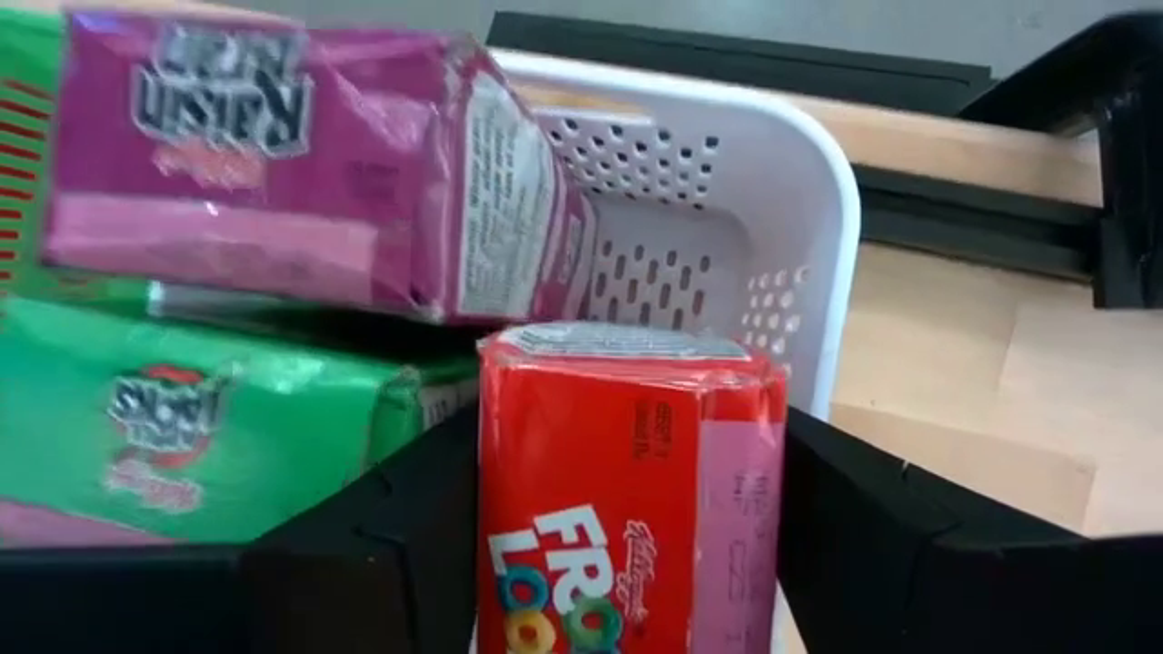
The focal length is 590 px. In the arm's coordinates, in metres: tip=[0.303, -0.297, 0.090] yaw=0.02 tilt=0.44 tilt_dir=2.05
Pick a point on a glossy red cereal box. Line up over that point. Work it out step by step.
Glossy red cereal box: at (627, 482)
Spot straight below the gripper: (636, 427)
Error right in the image ≈ 0.003 m
Error up in the image ≈ -0.002 m
Image right, in the arm's axes = (cos(yaw), sin(yaw)) = (cos(0.02), sin(0.02)) = (1.000, 0.020)
Image up, in the arm's axes = (-sin(yaw), cos(yaw)) = (-0.020, 1.000)
Move = error right × image right + error up × image up = 0.003 × (1.000, 0.020) + (-0.002) × (-0.020, 1.000) = (0.003, -0.002) m
Goal = tip + move = (0.303, -0.297) + (0.003, -0.002) = (0.306, -0.299) m
Length of the move = √(0.003² + (-0.002)²) = 0.004 m
Lined up to begin with (within 0.02 m)? 0.004 < 0.02, so yes
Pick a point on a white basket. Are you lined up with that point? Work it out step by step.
White basket: at (762, 200)
Spot straight below the gripper: (636, 427)
Error right in the image ≈ 0.028 m
Error up in the image ≈ 0.054 m
Image right, in the arm's axes = (cos(yaw), sin(yaw)) = (cos(0.02), sin(0.02)) = (1.000, 0.020)
Image up, in the arm's axes = (-sin(yaw), cos(yaw)) = (-0.020, 1.000)
Move = error right × image right + error up × image up = 0.028 × (1.000, 0.020) + 0.054 × (-0.020, 1.000) = (0.027, 0.055) m
Goal = tip + move = (0.303, -0.297) + (0.027, 0.055) = (0.330, -0.242) m
Length of the move = √(0.027² + 0.055²) = 0.061 m
Lined up (within 0.02 m)? 0.061 ≥ 0.02, so no
